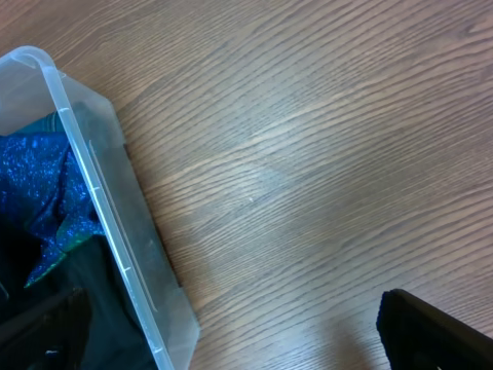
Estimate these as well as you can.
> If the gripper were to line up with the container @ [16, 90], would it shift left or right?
left
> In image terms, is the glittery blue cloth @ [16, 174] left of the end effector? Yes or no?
yes
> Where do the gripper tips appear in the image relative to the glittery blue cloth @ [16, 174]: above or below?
below
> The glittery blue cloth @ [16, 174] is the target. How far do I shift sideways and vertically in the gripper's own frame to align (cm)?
22.5 cm left / 6.1 cm down
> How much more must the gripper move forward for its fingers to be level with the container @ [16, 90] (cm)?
30.2 cm
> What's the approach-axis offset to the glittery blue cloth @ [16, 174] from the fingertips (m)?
0.239 m
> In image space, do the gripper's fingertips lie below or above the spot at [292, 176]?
below
